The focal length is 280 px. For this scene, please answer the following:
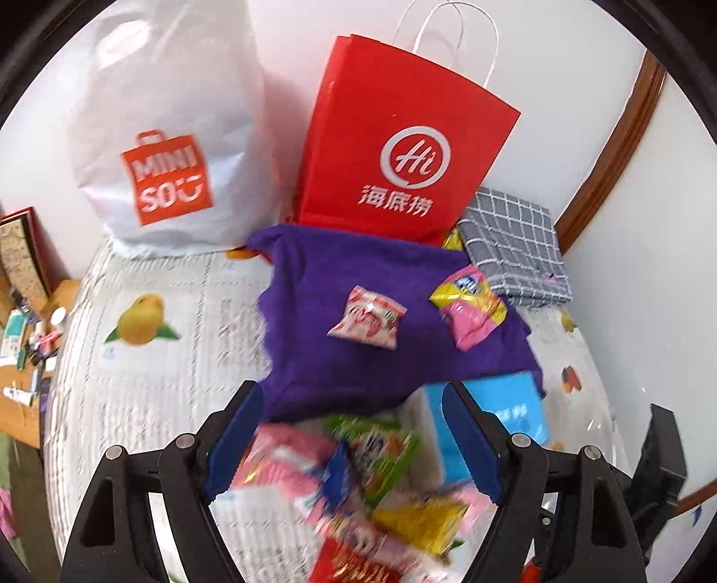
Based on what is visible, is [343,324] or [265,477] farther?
[343,324]

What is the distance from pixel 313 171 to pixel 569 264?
29.10 inches

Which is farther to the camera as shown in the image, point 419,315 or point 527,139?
point 527,139

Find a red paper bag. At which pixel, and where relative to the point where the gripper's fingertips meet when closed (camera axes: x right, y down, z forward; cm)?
(395, 143), offset (4.5, -21.6, 12.6)

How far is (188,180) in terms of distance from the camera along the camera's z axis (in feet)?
0.69

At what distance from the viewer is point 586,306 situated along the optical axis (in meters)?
0.56

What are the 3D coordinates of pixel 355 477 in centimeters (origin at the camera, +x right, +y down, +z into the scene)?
(0.1, 12.2, 17.8)

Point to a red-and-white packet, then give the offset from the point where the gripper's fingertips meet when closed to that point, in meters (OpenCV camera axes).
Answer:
(368, 320), offset (0.015, -0.025, 0.158)

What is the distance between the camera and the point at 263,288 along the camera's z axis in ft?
0.97

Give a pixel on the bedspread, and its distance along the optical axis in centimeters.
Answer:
(148, 358), 20.7 centimeters

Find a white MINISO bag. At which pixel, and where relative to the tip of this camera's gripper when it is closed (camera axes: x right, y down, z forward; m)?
(170, 148), offset (-0.163, -0.180, 0.042)

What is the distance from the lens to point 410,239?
0.38m

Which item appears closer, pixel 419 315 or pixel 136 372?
pixel 136 372

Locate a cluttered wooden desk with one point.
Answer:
(27, 341)

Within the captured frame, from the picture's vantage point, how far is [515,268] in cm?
40.0

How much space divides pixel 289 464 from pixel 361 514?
0.238ft

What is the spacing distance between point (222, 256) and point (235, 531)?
0.968 ft

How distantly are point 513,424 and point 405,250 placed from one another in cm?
26.1

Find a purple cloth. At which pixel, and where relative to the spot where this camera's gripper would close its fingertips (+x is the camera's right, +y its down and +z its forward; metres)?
[341,358], offset (-0.012, 0.012, 0.138)

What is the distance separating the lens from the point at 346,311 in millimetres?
291

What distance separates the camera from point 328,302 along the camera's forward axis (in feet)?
1.02

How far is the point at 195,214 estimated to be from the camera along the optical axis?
23.7cm

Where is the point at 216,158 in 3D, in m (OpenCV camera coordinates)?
(-0.125, -0.140, 0.200)
